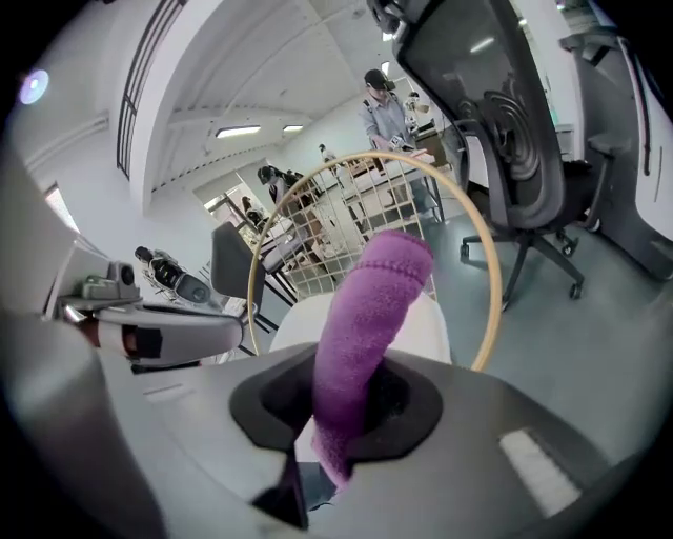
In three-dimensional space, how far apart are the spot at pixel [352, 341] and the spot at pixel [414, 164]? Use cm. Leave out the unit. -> 26.3
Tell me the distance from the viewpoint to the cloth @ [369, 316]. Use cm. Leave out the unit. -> 6.8
